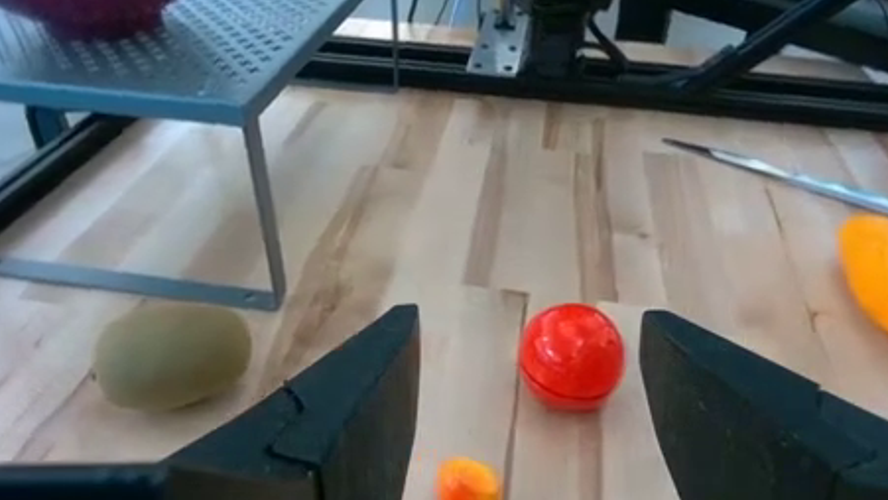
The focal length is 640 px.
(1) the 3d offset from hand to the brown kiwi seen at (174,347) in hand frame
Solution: 15.3 cm to the left; 10.3 cm down; 16.6 cm forward
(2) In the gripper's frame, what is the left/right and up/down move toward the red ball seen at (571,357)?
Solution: 3.7 cm to the right; 11.4 cm down
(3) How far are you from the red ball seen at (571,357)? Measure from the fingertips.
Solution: 21.3 cm
